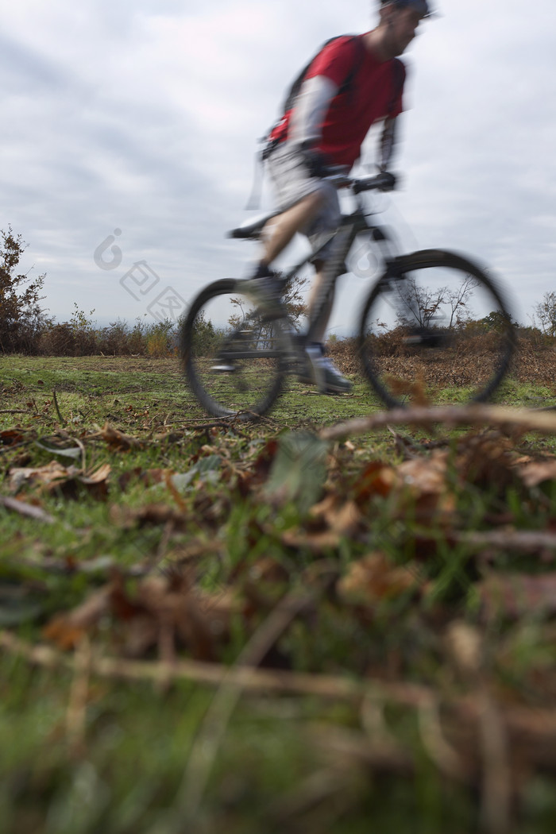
> Estimate how far from the lens the backpack is.
A. 6 feet
B. 10 feet
B.
> Say the depth of the cycling shorts.
A. 10 feet
B. 5 feet
C. 47 feet
D. 22 feet
A.
> what is distance of the white sleeve @ (312, 110) to the camera
A. 5 feet
B. 10 feet
B.
> Let me know the depth of the red jersey.
A. 10 feet
B. 7 feet
A.
